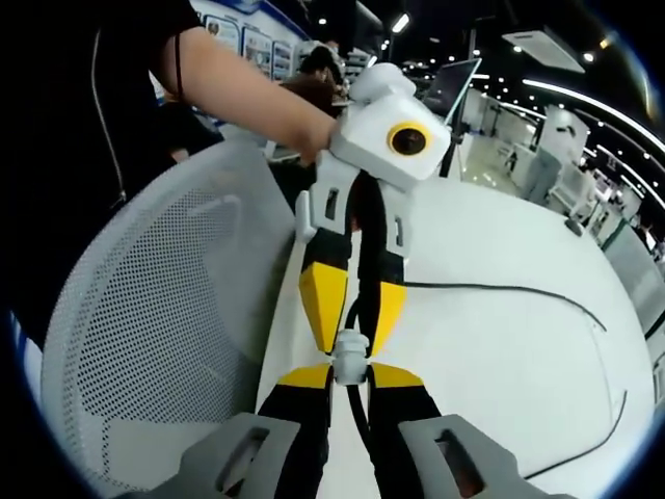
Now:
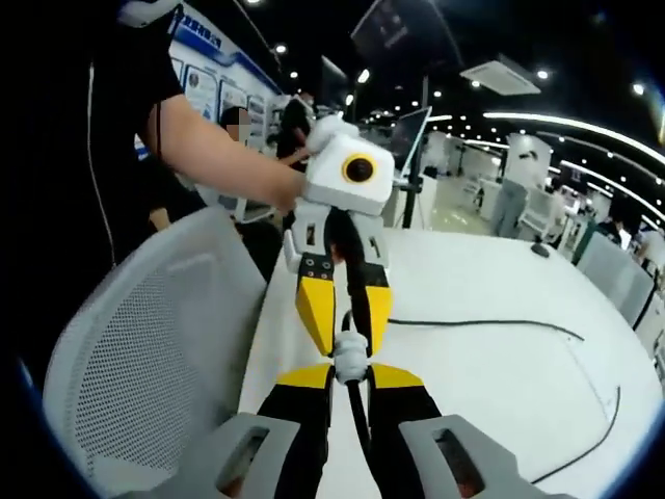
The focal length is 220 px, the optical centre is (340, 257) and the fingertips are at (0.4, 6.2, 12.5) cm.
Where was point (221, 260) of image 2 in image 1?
[250, 203]
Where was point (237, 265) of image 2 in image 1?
[267, 206]
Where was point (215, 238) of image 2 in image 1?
[242, 178]
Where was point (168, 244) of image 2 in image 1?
[185, 181]
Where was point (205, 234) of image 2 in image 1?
[229, 172]
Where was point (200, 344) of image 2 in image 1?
[221, 295]
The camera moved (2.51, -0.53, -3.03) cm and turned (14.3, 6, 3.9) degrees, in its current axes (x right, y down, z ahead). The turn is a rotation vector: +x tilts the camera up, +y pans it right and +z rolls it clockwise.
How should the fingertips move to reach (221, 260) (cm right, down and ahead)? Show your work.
In image 1: (250, 203)
Lens distortion: small
With the camera's turn undone = (250, 203) rotated by (-14.3, -6, -3.9) degrees = (223, 265)
Shift in y = 265 - 260 = 5 px, too small to triangulate
Depth: about 28.8 cm
Right of the camera: about -17.3 cm
Down from the camera: about 0.4 cm
From the fingertips = (right, down, depth) - fingertips = (-17.3, 0.4, 28.8) - (0.4, 6.2, 12.5) = (-17.7, -5.8, 16.3) cm
Between the fingers? no
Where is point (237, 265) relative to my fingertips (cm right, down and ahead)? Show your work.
In image 1: (267, 206)
Lens distortion: small
With the camera's turn undone = (267, 206) rotated by (-14.3, -6, -3.9) degrees = (241, 267)
Shift in x = 241 - 237 = 4 px, too small to triangulate
Depth: about 32.2 cm
Right of the camera: about -16.3 cm
Down from the camera: about 1.2 cm
From the fingertips = (right, down, depth) - fingertips = (-16.3, 1.2, 32.2) - (0.4, 6.2, 12.5) = (-16.7, -5.0, 19.7) cm
Between the fingers? no
